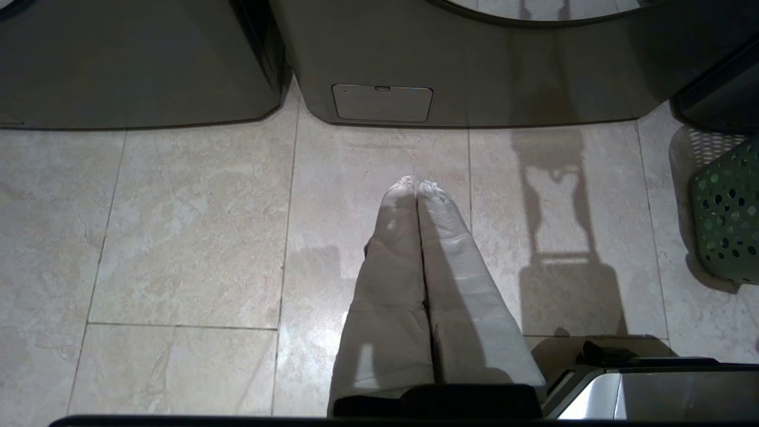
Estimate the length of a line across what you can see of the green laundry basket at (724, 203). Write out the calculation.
Real size ≈ 20.4 cm
Endpoints: (724, 154), (724, 279)
Apparent size = 279 − 154 = 125 px
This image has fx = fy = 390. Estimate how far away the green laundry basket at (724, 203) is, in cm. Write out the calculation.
Depth = focal length × real size ÷ apparent size = 390 × 20.4 ÷ 125 = 63.6 cm
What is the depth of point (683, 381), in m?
0.414
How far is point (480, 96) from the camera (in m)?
0.630
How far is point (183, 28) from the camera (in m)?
0.501
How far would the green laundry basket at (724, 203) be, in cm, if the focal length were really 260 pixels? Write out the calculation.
Depth = focal length × real size ÷ apparent size = 260 × 20.4 ÷ 125 = 42.4 cm
